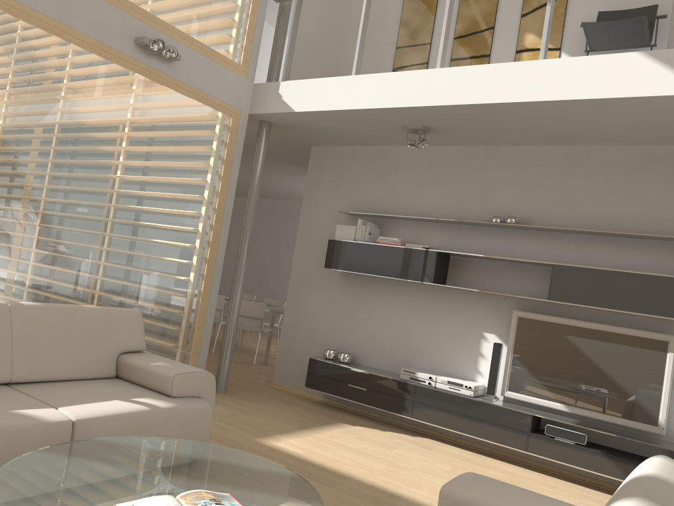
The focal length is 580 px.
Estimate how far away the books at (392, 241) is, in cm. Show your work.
Opposite edges: (376, 240), (406, 244)
Physical size ≈ 29.0 cm
Apparent size = √((406 − 376)² + (244 − 240)²) = 30 px
Distance = focal length × physical size / apparent size = 580 × 29.0 / 30 = 560.7 cm
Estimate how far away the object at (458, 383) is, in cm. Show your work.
Opposite edges: (436, 379), (486, 388)
Physical size ≈ 44.0 cm
Apparent size = √((486 − 436)² + (388 − 379)²) = 51 px
Distance = focal length × physical size / apparent size = 580 × 44.0 / 51 = 500.4 cm
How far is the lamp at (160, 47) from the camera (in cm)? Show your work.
Opposite edges: (135, 38), (180, 59)
Physical size ≈ 39.5 cm
Apparent size = √((180 − 135)² + (59 − 38)²) = 50 px
Distance = focal length × physical size / apparent size = 580 × 39.5 / 50 = 458.2 cm
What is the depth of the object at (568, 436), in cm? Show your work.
Opposite edges: (544, 429), (586, 441)
Physical size ≈ 33.5 cm
Apparent size = √((586 − 544)² + (441 − 429)²) = 44 px
Distance = focal length × physical size / apparent size = 580 × 33.5 / 44 = 441.6 cm
